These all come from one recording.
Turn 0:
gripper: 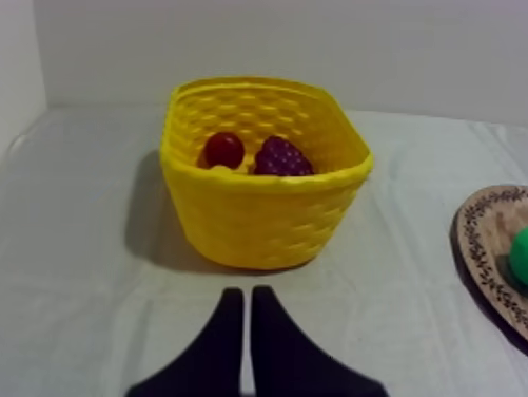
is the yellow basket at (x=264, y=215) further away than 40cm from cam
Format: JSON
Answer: {"estimate": false}
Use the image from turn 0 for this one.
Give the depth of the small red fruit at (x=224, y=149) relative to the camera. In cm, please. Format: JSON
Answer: {"estimate_cm": 47.8}
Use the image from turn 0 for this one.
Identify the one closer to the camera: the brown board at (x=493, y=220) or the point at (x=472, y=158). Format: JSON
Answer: {"estimate": "brown board at (x=493, y=220)"}
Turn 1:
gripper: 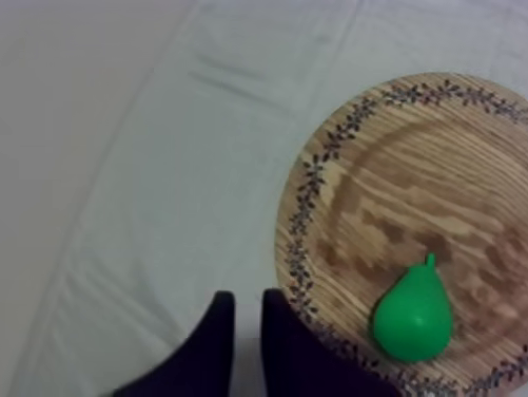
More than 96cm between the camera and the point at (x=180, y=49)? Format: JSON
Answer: {"estimate": false}
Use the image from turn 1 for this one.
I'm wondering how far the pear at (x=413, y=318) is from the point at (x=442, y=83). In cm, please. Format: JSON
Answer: {"estimate_cm": 25.1}
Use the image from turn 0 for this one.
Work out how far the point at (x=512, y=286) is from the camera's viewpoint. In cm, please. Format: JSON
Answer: {"estimate_cm": 35.7}
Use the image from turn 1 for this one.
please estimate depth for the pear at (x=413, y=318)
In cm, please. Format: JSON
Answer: {"estimate_cm": 33.1}
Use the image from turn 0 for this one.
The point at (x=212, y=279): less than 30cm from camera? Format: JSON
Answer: {"estimate": false}
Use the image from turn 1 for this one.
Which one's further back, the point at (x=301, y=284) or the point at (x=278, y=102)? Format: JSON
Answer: {"estimate": "point at (x=278, y=102)"}
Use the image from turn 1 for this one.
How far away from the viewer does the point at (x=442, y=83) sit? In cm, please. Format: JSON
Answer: {"estimate_cm": 40.8}
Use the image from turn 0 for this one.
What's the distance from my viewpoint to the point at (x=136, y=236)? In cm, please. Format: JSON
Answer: {"estimate_cm": 40.9}
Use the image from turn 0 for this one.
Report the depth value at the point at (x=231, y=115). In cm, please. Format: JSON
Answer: {"estimate_cm": 49.9}
